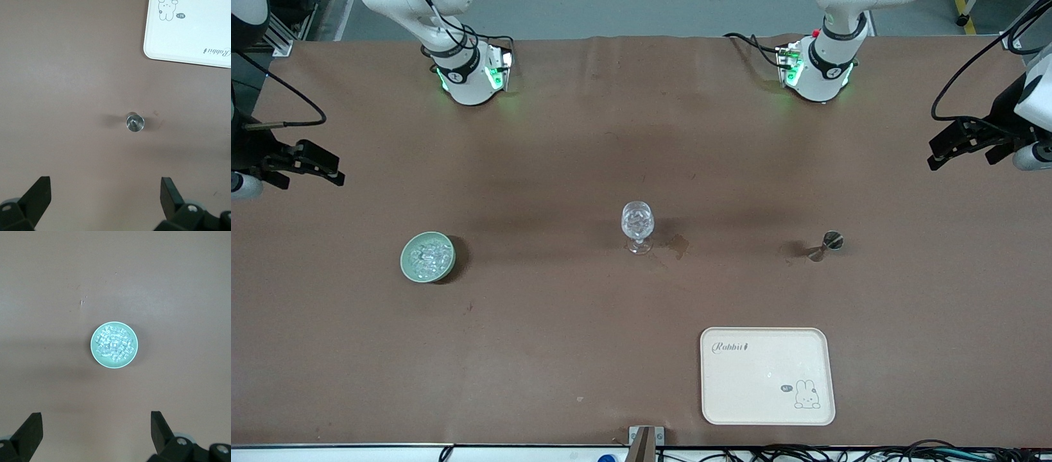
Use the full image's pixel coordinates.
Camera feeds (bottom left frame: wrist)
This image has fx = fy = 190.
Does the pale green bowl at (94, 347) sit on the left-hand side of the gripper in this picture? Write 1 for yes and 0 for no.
1
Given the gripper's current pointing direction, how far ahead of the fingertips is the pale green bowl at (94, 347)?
38 centimetres
